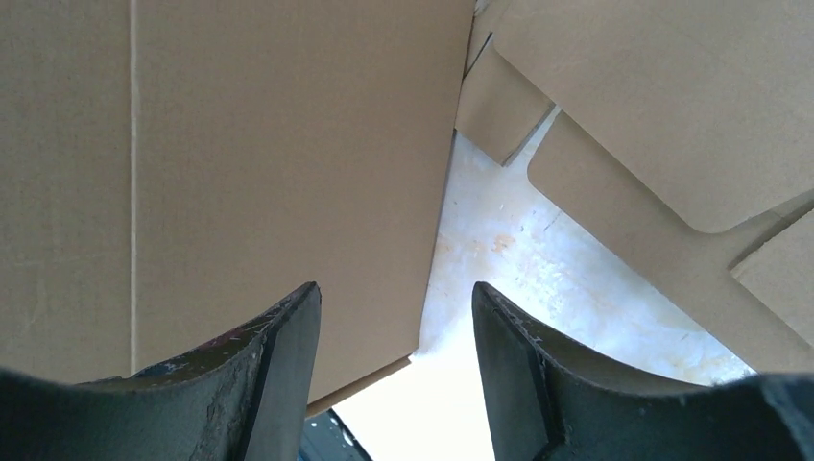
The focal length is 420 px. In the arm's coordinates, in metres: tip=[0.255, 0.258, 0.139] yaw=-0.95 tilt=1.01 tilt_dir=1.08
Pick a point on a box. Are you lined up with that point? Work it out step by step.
Box: pixel (227, 129)
Where the gripper would land if it went straight down: (518, 266)
Offset right in the picture ≈ -0.053 m
Offset up in the picture ≈ 0.058 m
Picture right, in the arm's axes = (cos(yaw), sin(yaw)) = (cos(-0.95), sin(-0.95)) = (0.582, -0.813)
Picture up, in the arm's axes = (-sin(yaw), cos(yaw)) = (0.813, 0.582)
Move = offset right × picture right + offset up × picture up = -0.053 × (0.582, -0.813) + 0.058 × (0.813, 0.582) = (0.016, 0.077) m
New position = tip + move = (0.255, 0.258) + (0.016, 0.077) = (0.271, 0.335) m
Length of the move = √(0.016² + 0.077²) = 0.079 m
Lined up (within 0.02 m)? 0.079 ≥ 0.02, so no
